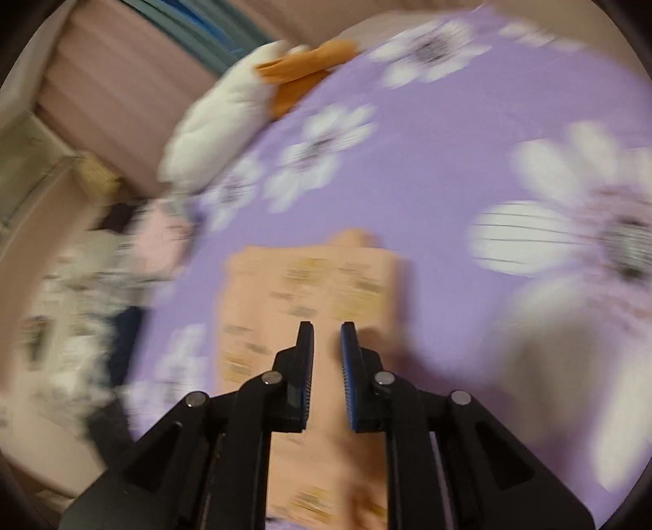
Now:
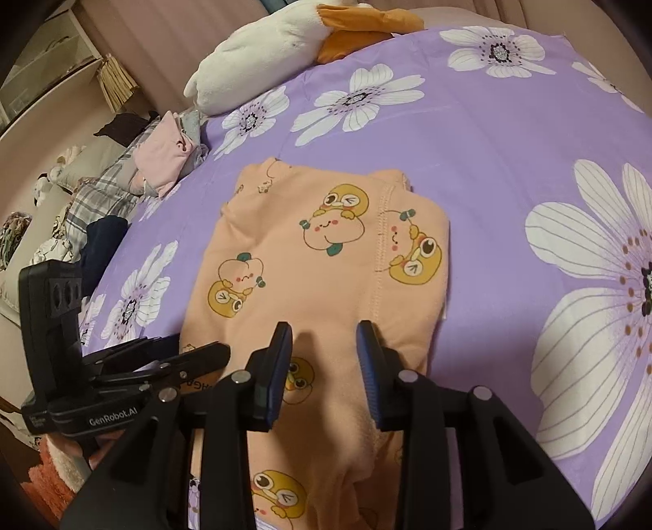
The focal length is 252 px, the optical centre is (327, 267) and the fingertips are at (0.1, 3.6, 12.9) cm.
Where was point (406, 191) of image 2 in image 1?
[363, 249]
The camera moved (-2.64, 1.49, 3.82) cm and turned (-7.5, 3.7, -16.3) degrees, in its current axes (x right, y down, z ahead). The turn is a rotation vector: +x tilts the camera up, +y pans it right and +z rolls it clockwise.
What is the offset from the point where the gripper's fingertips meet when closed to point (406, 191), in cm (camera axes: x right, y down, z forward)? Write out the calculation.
Match in image 1: (363, 249)
Lens distortion: too large to triangulate
Depth ≈ 14.6 cm
Right of the camera ≈ 4.9 cm
Down from the camera ≈ -4.7 cm
Offset = (right, down, depth) − fingertips = (4.9, -4.7, 14.6) − (0.1, 3.6, 12.9) = (4.8, -8.3, 1.7) cm
Between the fingers? no
